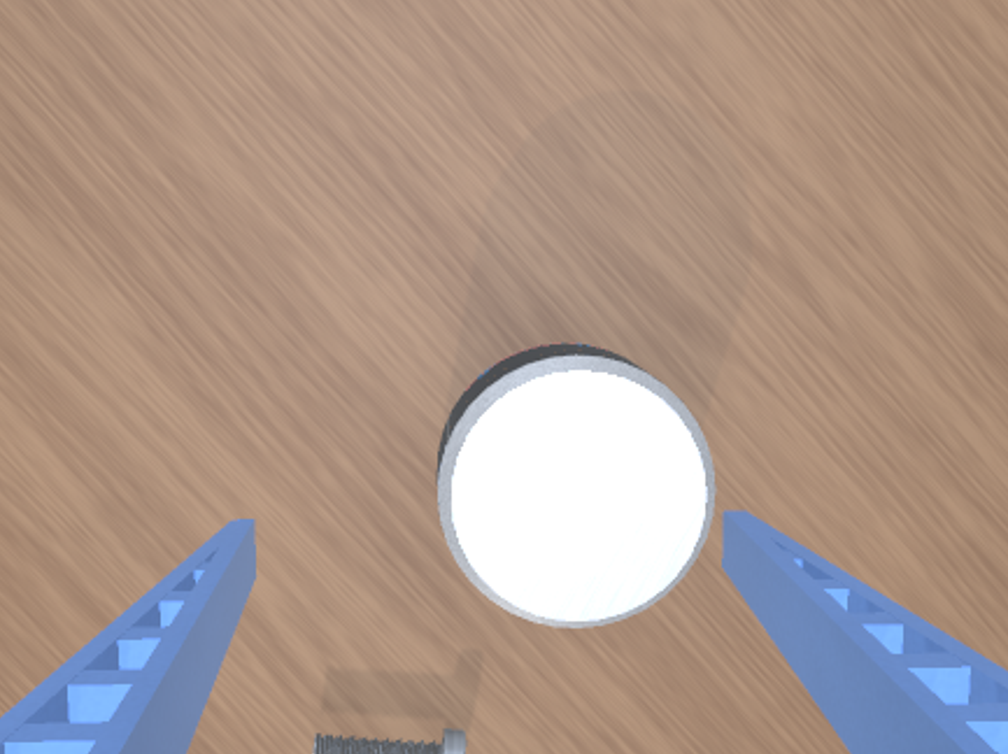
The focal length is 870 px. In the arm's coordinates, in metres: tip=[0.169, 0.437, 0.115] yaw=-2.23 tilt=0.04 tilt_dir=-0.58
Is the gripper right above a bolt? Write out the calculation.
Bolt: at (401, 750)
Going straight down, the gripper lands at: (466, 409)
Error right in the picture ≈ -0.023 m
Error up in the picture ≈ -0.121 m
Picture right, in the arm's axes = (cos(yaw), sin(yaw)) = (cos(-2.23), sin(-2.23)) = (-0.612, -0.790)
Picture up, in the arm's axes = (-sin(yaw), cos(yaw)) = (0.790, -0.612)
Move = error right × picture right + error up × picture up = -0.023 × (-0.612, -0.790) + (-0.121) × (0.790, -0.612) = (-0.082, 0.092) m
New position = tip + move = (0.169, 0.437) + (-0.082, 0.092) = (0.087, 0.529) m
Length of the move = √((-0.082)² + 0.092²) = 0.123 m
Lined up (within 0.02 m)? 0.123 ≥ 0.02, so no
